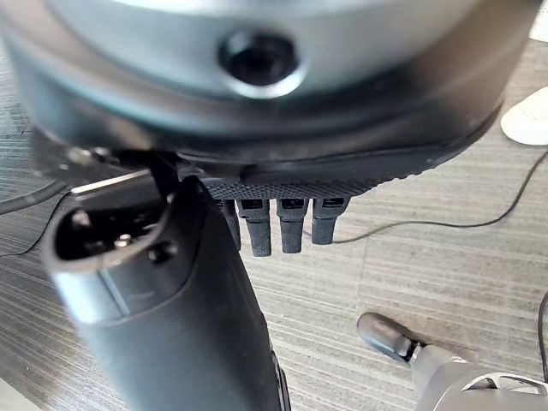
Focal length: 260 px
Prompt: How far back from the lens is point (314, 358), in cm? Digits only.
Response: 65.1

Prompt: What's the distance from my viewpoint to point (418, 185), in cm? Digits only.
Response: 64.2

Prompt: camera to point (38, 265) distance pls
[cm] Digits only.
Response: 116.7

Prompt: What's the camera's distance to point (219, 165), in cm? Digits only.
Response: 6.6

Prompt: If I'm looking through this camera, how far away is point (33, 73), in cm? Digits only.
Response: 4.4

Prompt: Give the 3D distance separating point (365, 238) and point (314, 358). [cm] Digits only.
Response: 32.9

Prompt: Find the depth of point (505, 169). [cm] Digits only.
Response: 58.5

